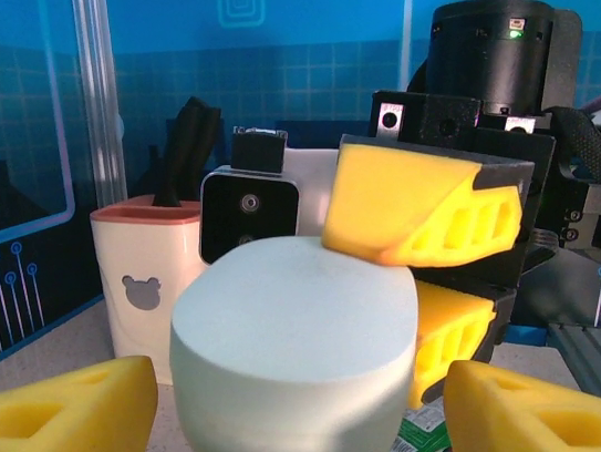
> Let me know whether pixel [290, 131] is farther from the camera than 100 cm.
no
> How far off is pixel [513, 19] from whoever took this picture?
Approximately 19.3 cm.
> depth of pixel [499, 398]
I'd say 7.2 cm.
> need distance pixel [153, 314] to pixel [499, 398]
Around 45.3 cm.
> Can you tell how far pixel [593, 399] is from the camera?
That's 7.1 cm.
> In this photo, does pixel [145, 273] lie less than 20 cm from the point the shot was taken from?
no
